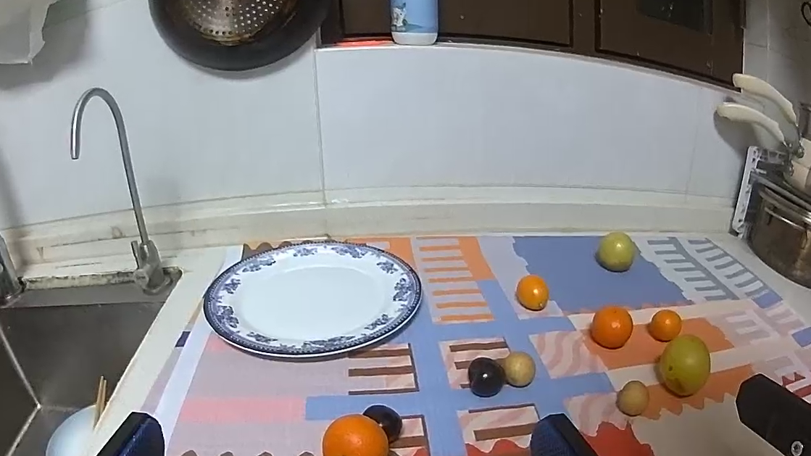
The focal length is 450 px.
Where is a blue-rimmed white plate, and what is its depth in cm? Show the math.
Position in the image: (313, 299)
Edge pixels: (204, 304), (421, 295)
Apparent size = √((421 - 204)² + (304 - 295)²) = 217 px
True size ≈ 21.5 cm
Depth = focal length · true size / apparent size = 450 · 21.5 / 217 = 44.6 cm
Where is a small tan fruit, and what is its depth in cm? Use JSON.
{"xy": [633, 398], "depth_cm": 27.7}
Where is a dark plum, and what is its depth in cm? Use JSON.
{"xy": [383, 422], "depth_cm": 28.2}
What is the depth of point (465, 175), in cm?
55.9
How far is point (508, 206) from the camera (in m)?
0.56
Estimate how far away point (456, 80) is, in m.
0.49
